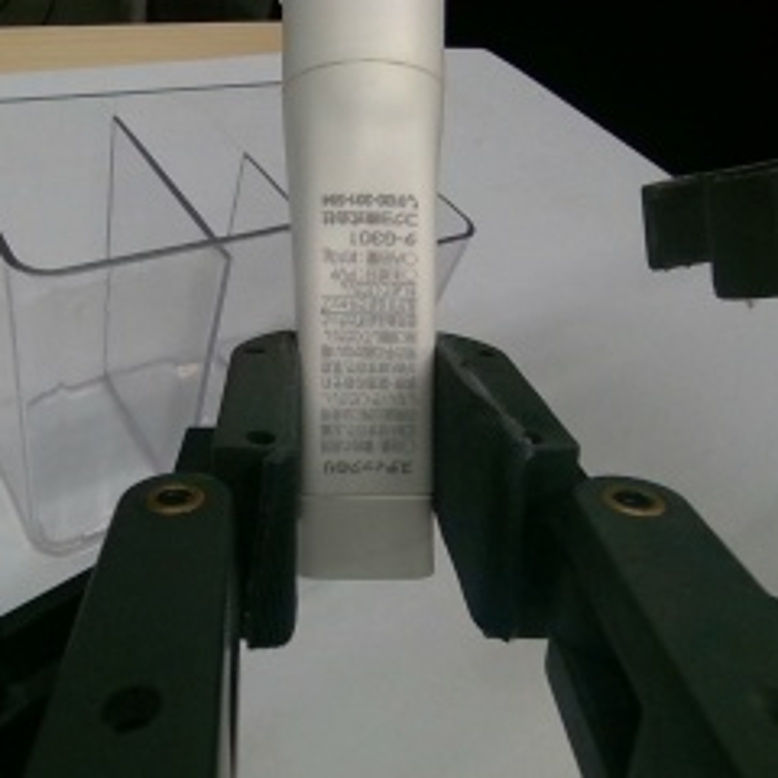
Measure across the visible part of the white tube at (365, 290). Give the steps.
True size ≈ 1.8 cm
Edge pixels: (296, 290), (436, 290)
Apparent size = 436 - 296 = 140 px
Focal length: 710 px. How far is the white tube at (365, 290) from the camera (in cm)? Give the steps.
Distance from the camera = focal length · true size / apparent size = 710 · 1.8 / 140 = 9.1 cm
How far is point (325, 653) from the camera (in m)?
0.20
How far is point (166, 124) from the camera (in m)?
0.18
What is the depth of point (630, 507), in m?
0.07
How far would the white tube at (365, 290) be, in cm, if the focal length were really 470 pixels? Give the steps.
Distance from the camera = focal length · true size / apparent size = 470 · 1.8 / 140 = 6.0 cm
